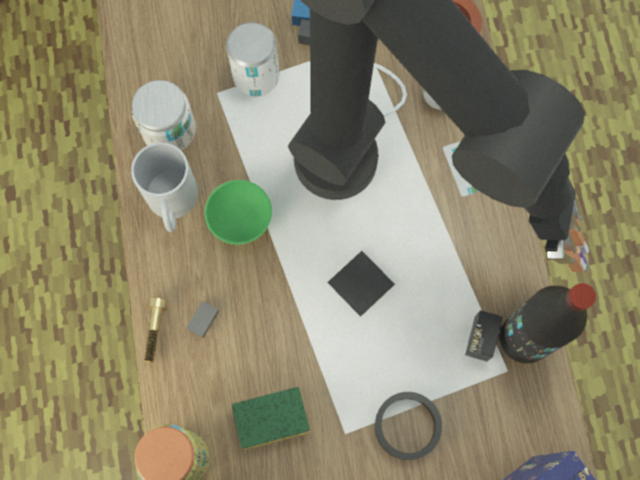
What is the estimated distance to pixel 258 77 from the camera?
52.77 inches

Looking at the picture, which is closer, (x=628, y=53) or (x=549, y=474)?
(x=549, y=474)

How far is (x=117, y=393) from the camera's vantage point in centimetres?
212.8

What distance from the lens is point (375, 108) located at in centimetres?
124.4

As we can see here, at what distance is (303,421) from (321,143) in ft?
1.27

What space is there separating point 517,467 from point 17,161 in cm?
157.1

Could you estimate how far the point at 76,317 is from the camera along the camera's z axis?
7.146 ft

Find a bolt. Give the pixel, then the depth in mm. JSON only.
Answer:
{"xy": [154, 326], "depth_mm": 1288}

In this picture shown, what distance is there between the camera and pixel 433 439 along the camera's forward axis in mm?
1241

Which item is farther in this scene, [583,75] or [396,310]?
[583,75]

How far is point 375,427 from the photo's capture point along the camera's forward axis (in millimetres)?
1246

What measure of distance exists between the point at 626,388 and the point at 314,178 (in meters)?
1.18

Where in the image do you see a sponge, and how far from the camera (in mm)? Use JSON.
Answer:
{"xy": [270, 418], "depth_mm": 1235}

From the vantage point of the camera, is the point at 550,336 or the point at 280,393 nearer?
the point at 550,336

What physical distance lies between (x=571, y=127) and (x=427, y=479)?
0.58 m

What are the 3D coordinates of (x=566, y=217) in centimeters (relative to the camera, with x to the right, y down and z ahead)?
(28.7, -2.6, 103.3)

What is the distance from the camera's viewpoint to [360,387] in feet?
4.21

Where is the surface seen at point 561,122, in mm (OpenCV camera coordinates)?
(245, -119, 900)

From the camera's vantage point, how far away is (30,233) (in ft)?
7.34
